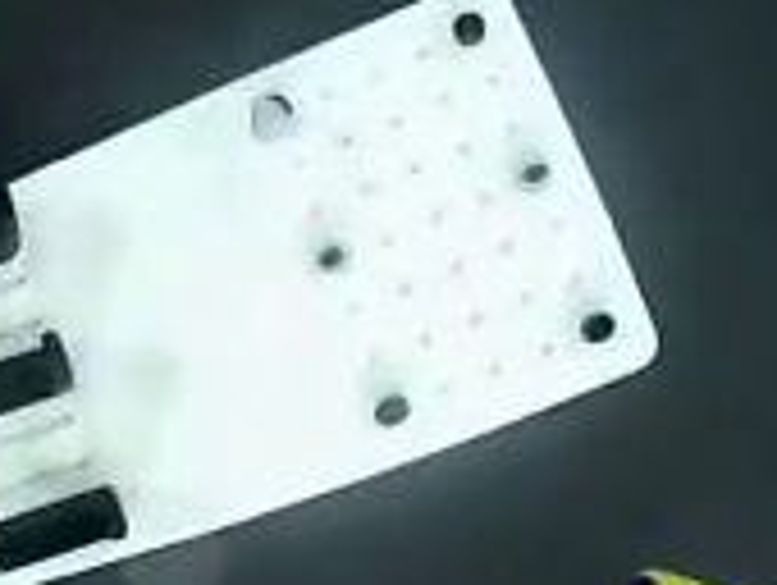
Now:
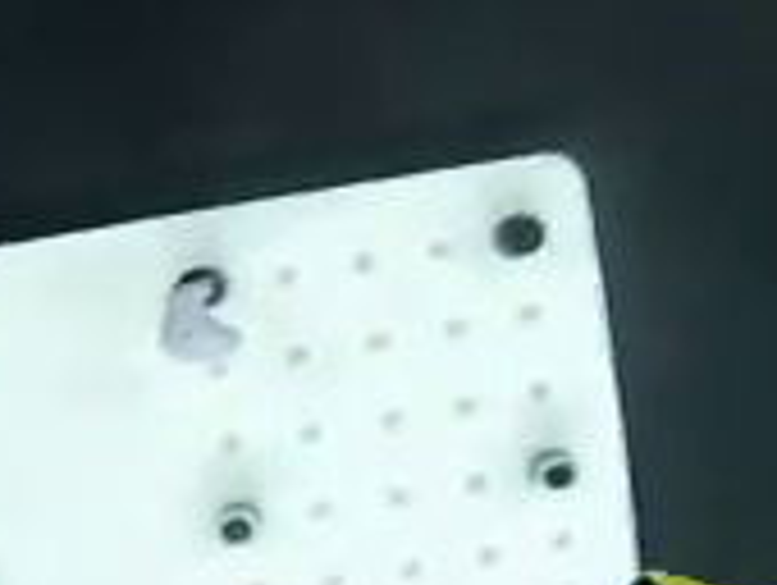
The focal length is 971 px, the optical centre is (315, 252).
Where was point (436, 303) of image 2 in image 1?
[428, 87]
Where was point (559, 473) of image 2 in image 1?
[538, 175]
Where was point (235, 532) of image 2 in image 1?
[331, 263]
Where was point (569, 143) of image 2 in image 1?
out of view
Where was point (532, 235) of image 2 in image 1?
[476, 26]
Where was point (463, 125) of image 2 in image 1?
out of view
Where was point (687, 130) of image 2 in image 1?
out of view
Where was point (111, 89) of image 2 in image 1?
[191, 11]
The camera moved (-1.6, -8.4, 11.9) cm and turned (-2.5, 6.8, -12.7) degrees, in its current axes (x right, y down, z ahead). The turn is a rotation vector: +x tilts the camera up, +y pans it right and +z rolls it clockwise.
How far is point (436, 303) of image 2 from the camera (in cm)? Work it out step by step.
In image 1: (428, 87)
Lens distortion: small
Corrected for the turn = (428, 87) rotated by (2.5, -6.8, 12.7) degrees = (352, 61)
Disparity in y = 61 − 303 = -242 px
Pixels from centre = 61 − 252 = -191 px
Depth = (focal length × move down − pixels from centre × move ahead) ÷ disparity = (971 × (-8.4) − (-191) × 11.9) ÷ (-242) = (-8156.4 − (-2272.9)) ÷ (-242) = -5883.5 ÷ (-242) = 24.3 cm
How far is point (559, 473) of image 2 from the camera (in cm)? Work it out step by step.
In image 1: (538, 175)
Lens distortion: too large to triangulate
Depth ≈ 23.2 cm
